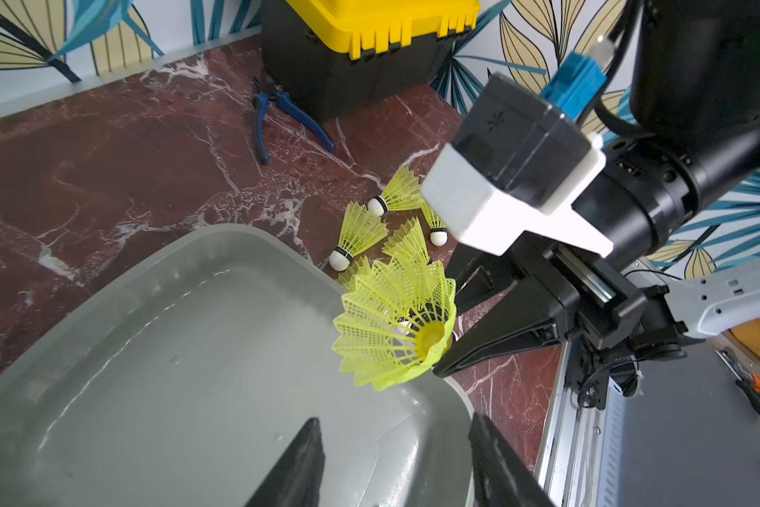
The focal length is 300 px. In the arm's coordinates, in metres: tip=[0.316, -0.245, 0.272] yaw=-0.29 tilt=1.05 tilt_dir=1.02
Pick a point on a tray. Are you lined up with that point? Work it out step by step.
Tray: at (137, 423)
Where the gripper would land if lowered straight down: (295, 439)
Error right in the image ~ -0.132 m
Error up in the image ~ 0.011 m
Image right, in the arm's axes = (cos(yaw), sin(yaw)) = (cos(-0.29), sin(-0.29)) = (0.958, -0.286)
Image up, in the arm's axes = (-sin(yaw), cos(yaw)) = (0.286, 0.958)
Move = error right * image right + error up * image up = -0.132 * (0.958, -0.286) + 0.011 * (0.286, 0.958) = (-0.123, 0.048) m
Goal = tip + move = (0.316, -0.245) + (-0.123, 0.048) = (0.193, -0.197) m
Distance to move = sqrt((-0.123)**2 + 0.048**2) = 0.132 m
Lined up (within 0.02 m)? 0.132 >= 0.02, so no
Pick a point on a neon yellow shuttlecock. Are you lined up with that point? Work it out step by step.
Neon yellow shuttlecock: at (396, 322)
Where the gripper would land if lowered straight down: (295, 439)
Error right in the image ~ 0.020 m
Error up in the image ~ 0.049 m
Image right, in the arm's axes = (cos(yaw), sin(yaw)) = (cos(-0.29), sin(-0.29)) = (0.958, -0.286)
Image up, in the arm's axes = (-sin(yaw), cos(yaw)) = (0.286, 0.958)
Move = error right * image right + error up * image up = 0.020 * (0.958, -0.286) + 0.049 * (0.286, 0.958) = (0.033, 0.041) m
Goal = tip + move = (0.316, -0.245) + (0.033, 0.041) = (0.349, -0.204) m
Distance to move = sqrt(0.033**2 + 0.041**2) = 0.053 m
Lined up (within 0.02 m)? 0.053 >= 0.02, so no
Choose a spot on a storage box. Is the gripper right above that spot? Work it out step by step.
Storage box: at (354, 43)
Where the gripper would land if lowered straight down: (295, 439)
Error right in the image ~ -0.010 m, after correcting for the viewing angle (in raw pixels, the point is right of the landing spot)
Error up in the image ~ 0.387 m
Image right, in the arm's axes = (cos(yaw), sin(yaw)) = (cos(-0.29), sin(-0.29)) = (0.958, -0.286)
Image up, in the arm's axes = (-sin(yaw), cos(yaw)) = (0.286, 0.958)
Move = error right * image right + error up * image up = -0.010 * (0.958, -0.286) + 0.387 * (0.286, 0.958) = (0.101, 0.374) m
Goal = tip + move = (0.316, -0.245) + (0.101, 0.374) = (0.417, 0.129) m
Distance to move = sqrt(0.101**2 + 0.374**2) = 0.387 m
Lined up (within 0.02 m)? 0.387 >= 0.02, so no
